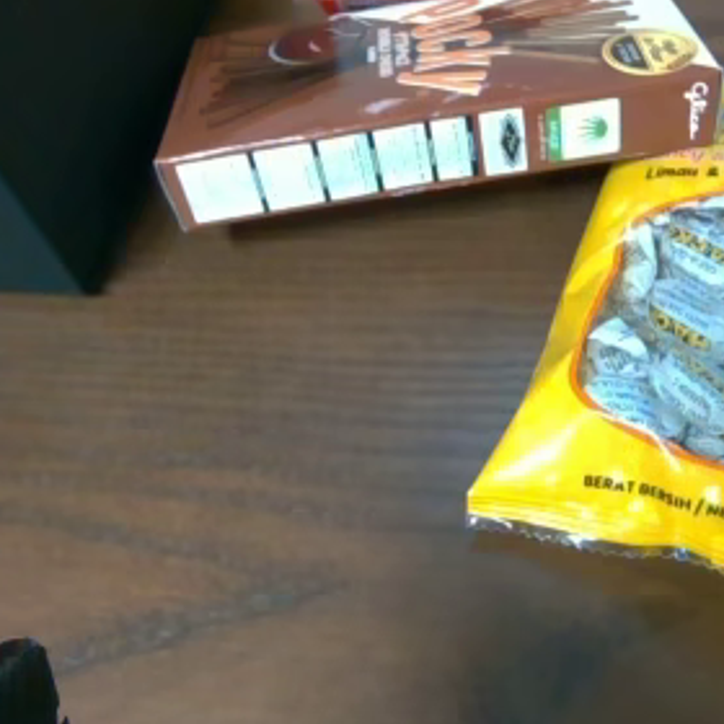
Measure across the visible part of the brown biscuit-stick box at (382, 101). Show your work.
Physical size ≈ 14.3 cm
Edge pixels: (167, 136), (706, 50)
Size in pixels = sqrt((706 - 167)^2 + (136 - 50)^2) = 546 px
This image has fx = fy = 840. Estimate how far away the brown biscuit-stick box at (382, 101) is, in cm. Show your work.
Depth = focal length * physical size / size in pixels = 840 * 14.3 / 546 = 22.0 cm
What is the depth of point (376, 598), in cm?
19.2
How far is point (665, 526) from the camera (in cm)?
17.8
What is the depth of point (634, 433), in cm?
18.1
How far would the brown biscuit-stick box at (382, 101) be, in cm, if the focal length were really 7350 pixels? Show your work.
Depth = focal length * physical size / size in pixels = 7350 * 14.3 / 546 = 192.5 cm
